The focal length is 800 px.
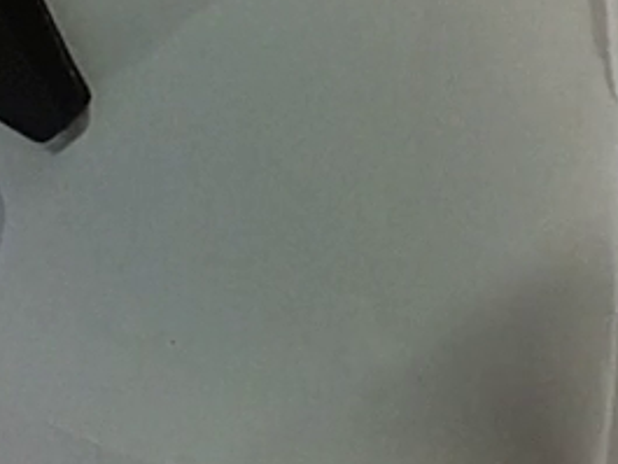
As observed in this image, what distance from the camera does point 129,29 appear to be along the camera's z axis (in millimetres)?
136

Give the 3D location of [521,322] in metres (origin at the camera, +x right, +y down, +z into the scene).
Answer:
(0.028, 0.012, 0.101)

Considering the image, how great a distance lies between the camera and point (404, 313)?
111mm

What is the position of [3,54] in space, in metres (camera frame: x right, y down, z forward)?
(-0.052, -0.030, 0.126)

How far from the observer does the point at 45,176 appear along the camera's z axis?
158mm

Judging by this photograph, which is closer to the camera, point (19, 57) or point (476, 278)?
point (476, 278)

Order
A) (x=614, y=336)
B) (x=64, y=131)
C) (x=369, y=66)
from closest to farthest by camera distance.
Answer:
1. (x=614, y=336)
2. (x=369, y=66)
3. (x=64, y=131)

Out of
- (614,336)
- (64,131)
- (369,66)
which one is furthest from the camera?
(64,131)

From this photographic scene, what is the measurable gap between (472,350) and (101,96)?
84 mm

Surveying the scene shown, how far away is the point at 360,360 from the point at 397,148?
0.031 m

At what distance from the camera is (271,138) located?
126 millimetres

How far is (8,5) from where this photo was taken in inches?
4.69

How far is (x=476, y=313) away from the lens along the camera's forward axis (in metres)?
0.105

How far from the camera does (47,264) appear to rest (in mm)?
158

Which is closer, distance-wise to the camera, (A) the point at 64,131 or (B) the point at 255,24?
(B) the point at 255,24

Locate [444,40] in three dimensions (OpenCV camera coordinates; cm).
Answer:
(1.9, -2.7, 11.0)

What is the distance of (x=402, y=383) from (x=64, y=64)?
0.251ft

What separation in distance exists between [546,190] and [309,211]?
0.037 metres

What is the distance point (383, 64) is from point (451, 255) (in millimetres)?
30

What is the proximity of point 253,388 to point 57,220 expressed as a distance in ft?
0.193

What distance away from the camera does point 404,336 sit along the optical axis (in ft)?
0.363

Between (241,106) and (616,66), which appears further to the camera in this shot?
(241,106)

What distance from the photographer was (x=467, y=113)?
10.7 cm
